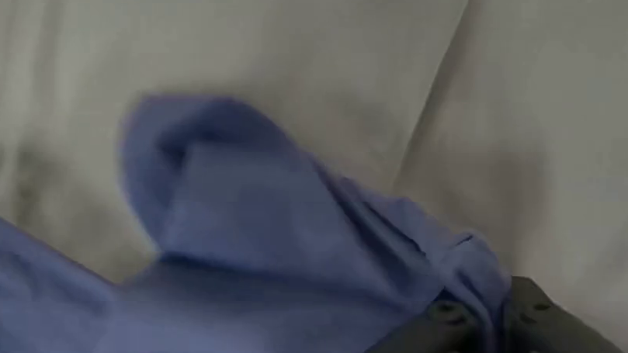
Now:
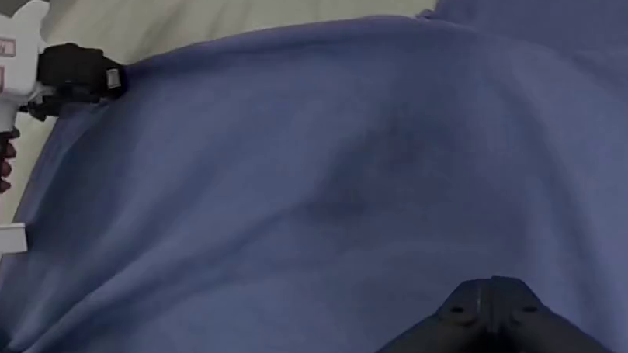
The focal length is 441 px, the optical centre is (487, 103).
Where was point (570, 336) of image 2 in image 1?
on the gripper
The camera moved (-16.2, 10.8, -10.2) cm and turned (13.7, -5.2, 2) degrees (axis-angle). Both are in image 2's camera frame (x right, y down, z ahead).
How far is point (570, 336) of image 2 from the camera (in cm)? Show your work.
In image 1: it moves with the camera, so can't triangulate
Depth ≈ 7.9 cm
